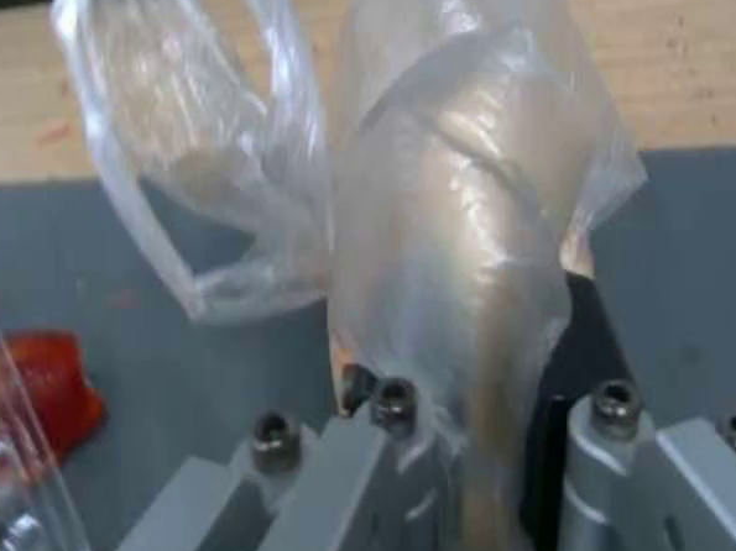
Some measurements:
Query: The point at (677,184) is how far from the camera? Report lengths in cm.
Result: about 15.8 cm
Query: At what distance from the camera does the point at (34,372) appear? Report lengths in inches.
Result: about 6.0 in
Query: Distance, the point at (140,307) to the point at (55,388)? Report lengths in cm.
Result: about 3.0 cm
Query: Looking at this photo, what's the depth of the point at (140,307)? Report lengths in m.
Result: about 0.174 m
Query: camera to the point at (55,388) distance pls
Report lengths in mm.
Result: about 150 mm
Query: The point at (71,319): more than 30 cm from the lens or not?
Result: no
